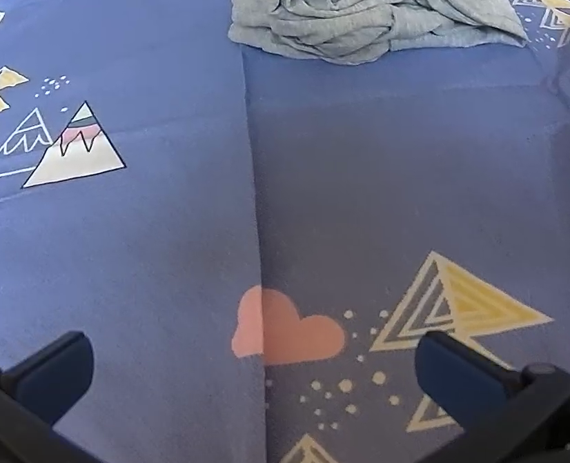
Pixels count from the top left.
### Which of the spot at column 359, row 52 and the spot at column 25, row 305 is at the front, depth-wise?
The spot at column 25, row 305.

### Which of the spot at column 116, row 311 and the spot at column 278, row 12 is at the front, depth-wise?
The spot at column 116, row 311.

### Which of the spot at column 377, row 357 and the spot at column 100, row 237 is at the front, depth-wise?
The spot at column 377, row 357.

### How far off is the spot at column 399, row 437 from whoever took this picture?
206 mm.

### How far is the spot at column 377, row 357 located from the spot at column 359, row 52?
252 mm.

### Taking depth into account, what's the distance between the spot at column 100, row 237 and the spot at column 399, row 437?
216 mm.

